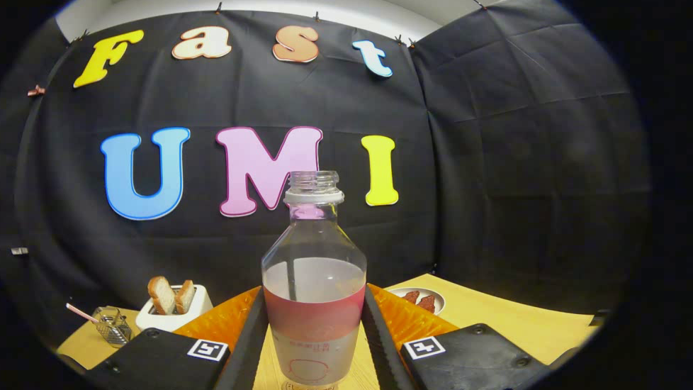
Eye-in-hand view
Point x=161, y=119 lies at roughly 49.6 cm from the camera.
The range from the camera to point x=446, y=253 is 106.7 cm.
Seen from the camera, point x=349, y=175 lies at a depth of 82.7 cm.
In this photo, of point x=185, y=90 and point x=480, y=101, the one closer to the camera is point x=185, y=90.
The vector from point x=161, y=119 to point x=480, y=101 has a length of 127.5 cm.
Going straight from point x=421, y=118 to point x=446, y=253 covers 78.9 cm.
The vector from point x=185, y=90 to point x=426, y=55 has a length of 126.9 cm.
